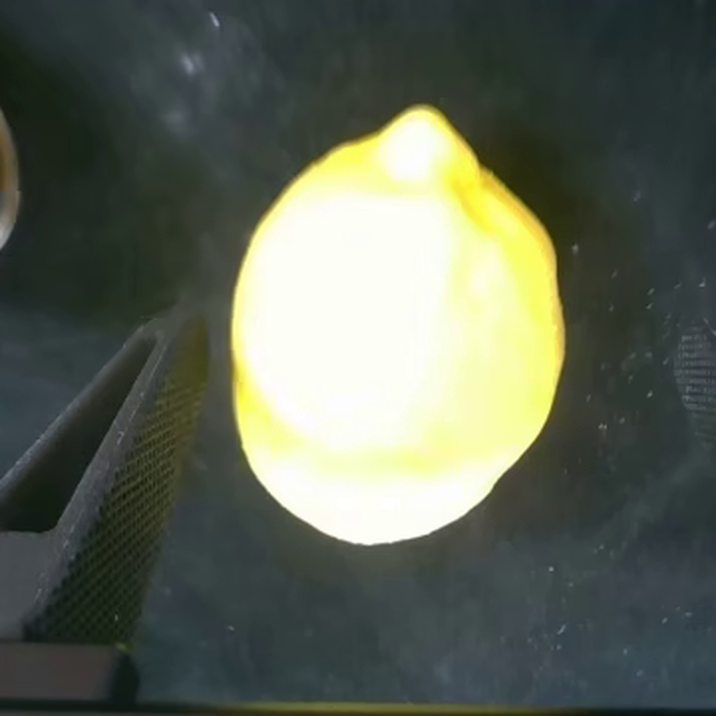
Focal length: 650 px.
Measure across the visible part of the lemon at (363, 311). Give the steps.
Real size ≈ 6.0 cm
Opposite edges: (268, 208), (506, 468)
Size in pixels = √((506 − 268)² + (468 − 208)²) = 352 px
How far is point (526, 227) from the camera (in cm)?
10.8
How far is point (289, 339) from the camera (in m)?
0.10
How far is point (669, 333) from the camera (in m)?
0.15
